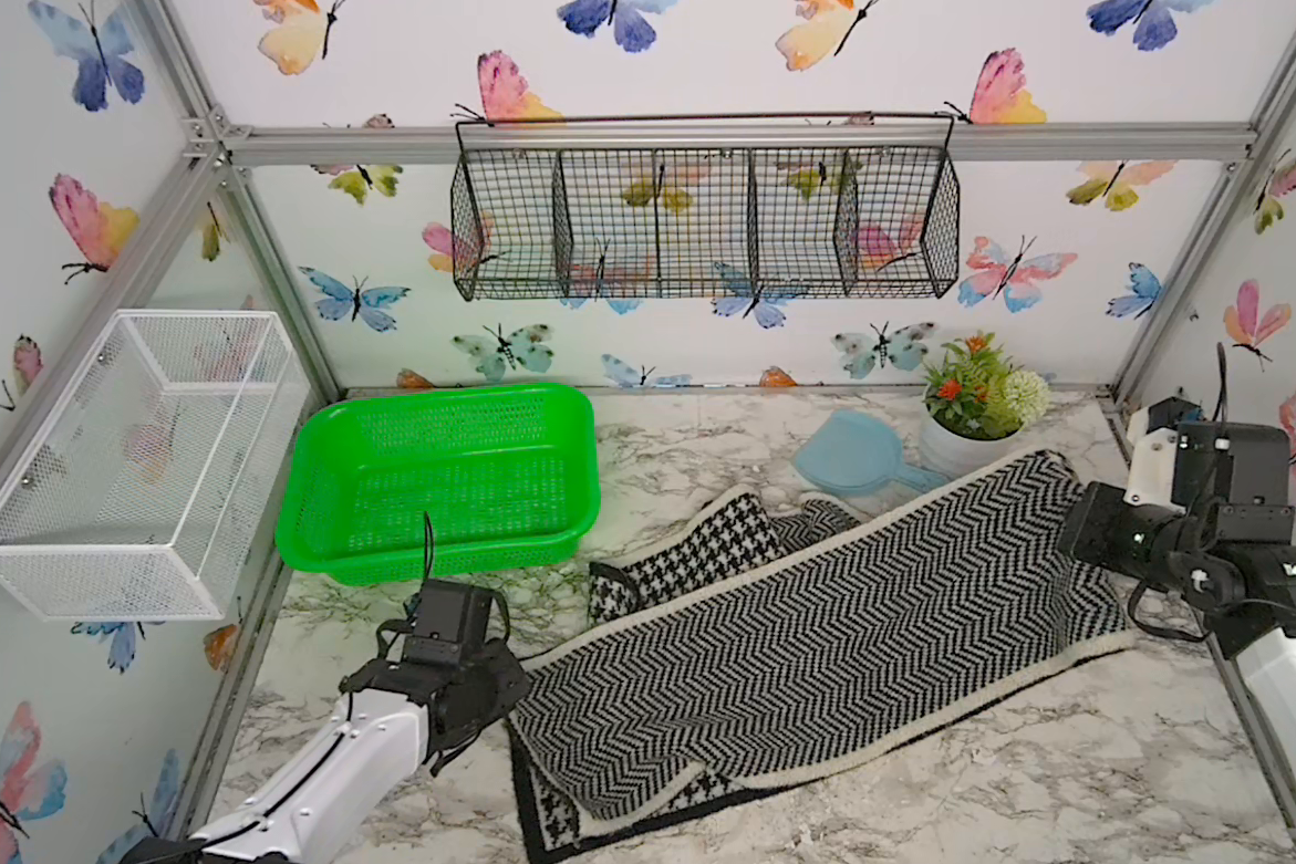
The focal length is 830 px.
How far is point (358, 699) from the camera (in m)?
0.60
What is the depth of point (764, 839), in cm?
84.2
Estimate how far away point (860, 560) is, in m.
0.92
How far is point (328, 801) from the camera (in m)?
0.50
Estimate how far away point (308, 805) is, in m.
0.49
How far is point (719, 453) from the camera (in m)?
1.17
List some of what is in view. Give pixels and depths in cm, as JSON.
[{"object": "green plastic basket", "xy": [390, 486], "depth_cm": 112.3}, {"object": "white wire mesh basket", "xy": [159, 448], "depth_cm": 77.9}]
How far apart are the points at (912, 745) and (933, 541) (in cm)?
21.3
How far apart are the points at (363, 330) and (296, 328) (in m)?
0.09
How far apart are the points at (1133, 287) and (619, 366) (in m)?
0.72
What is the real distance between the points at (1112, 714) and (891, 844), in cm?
29.8
